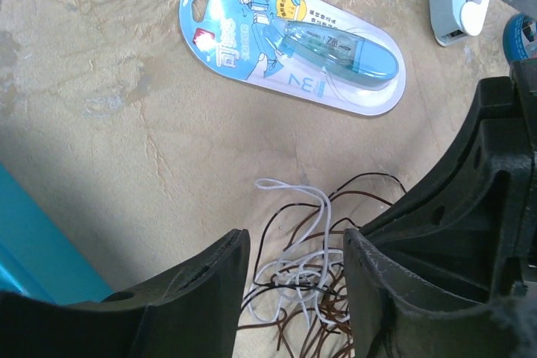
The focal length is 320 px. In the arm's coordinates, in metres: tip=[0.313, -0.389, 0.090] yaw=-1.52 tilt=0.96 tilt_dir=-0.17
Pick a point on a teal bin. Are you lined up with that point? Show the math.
Teal bin: pixel (40, 268)
Where the gripper would land if it went straight down: (267, 228)
Error right in the picture ≈ -0.110 m
Error up in the picture ≈ -0.015 m
Picture right, in the arm's axes = (cos(yaw), sin(yaw)) = (cos(-1.52), sin(-1.52)) = (0.051, -0.999)
Picture up, in the arm's axes = (-sin(yaw), cos(yaw)) = (0.999, 0.051)
Move = error right × picture right + error up × picture up = -0.110 × (0.051, -0.999) + (-0.015) × (0.999, 0.051) = (-0.021, 0.109) m
Goal = tip + move = (0.313, -0.389) + (-0.021, 0.109) = (0.292, -0.280) m
Distance to move = √((-0.021)² + 0.109²) = 0.111 m
Lined up (within 0.02 m)? 0.111 ≥ 0.02, so no
